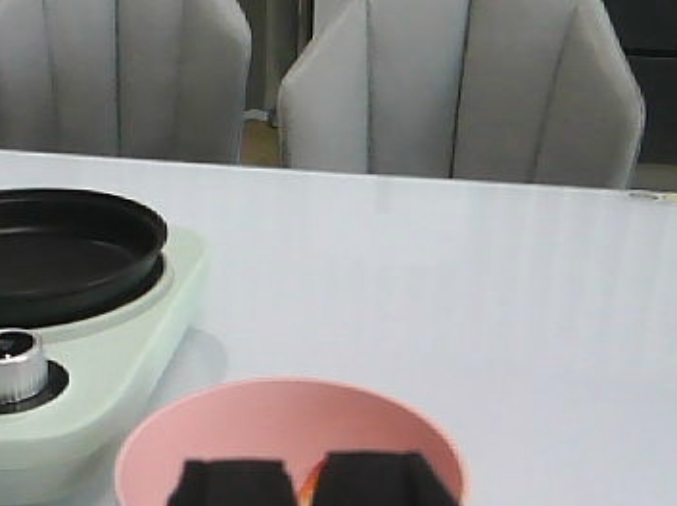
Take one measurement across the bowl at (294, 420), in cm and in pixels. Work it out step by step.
Physical size ≈ 13.5 cm
Edge pixels: (115, 473), (439, 427)
Apparent size = √((439 − 115)² + (473 − 427)²) = 327 px
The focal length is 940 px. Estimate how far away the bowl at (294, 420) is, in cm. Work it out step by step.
Distance from the camera = focal length × physical size ÷ apparent size = 940 × 13.5 ÷ 327 = 38.8 cm
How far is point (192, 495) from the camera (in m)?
0.105
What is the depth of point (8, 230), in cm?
58.3
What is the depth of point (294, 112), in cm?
127.6
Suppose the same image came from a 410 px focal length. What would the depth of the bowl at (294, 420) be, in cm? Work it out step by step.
Distance from the camera = focal length × physical size ÷ apparent size = 410 × 13.5 ÷ 327 = 16.9 cm
